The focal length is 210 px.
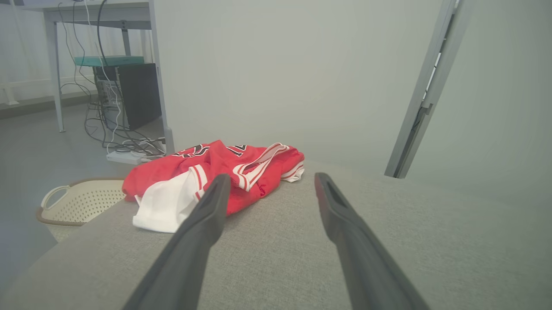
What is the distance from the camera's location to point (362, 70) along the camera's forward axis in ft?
2.069

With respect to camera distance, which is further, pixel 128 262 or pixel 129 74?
pixel 129 74

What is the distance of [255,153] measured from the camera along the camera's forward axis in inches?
17.07

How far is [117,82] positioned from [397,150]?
5.536 ft

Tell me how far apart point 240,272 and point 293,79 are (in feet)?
2.058

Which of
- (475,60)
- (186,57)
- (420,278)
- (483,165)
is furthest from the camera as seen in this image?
(186,57)

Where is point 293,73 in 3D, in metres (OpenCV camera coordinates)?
(0.057, -0.298, 0.694)

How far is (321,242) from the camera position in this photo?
264mm

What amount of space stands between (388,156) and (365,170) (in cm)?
8.6

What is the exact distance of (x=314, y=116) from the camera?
0.728 metres

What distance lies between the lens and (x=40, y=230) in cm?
59.7

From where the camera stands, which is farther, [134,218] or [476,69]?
[476,69]

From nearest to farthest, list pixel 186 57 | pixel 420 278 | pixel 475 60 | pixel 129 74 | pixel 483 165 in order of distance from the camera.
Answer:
pixel 420 278 < pixel 475 60 < pixel 483 165 < pixel 186 57 < pixel 129 74

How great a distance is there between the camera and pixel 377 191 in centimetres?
38.1

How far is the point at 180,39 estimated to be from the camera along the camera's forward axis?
76.6 centimetres

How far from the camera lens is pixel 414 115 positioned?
0.636 meters

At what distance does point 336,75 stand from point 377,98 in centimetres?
14.3

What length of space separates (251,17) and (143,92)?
4.549ft

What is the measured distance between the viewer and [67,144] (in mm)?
1258

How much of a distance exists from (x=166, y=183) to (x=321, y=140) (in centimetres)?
55.5

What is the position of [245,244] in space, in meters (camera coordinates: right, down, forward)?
(-0.038, 0.097, 0.255)

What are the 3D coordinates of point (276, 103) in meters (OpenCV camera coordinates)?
(-0.001, -0.216, 0.751)

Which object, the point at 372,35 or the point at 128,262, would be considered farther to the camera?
the point at 372,35
